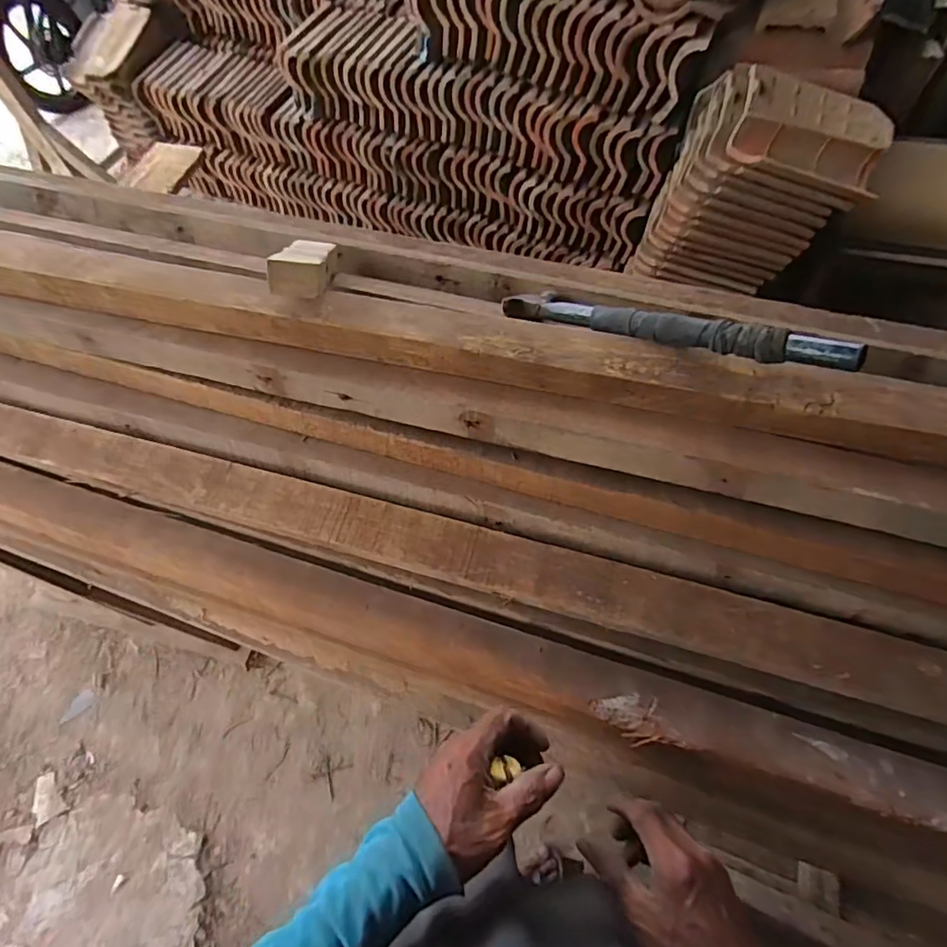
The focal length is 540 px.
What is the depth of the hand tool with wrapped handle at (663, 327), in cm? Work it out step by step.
Opposite edges: (506, 297), (864, 361)
Actual size ≈ 33.1 cm
Size in the image = √((864 − 506)² + (361 − 297)²) = 364 px
Distance = focal length × actual size / size in the image = 540 × 33.1 / 364 = 49.1 cm
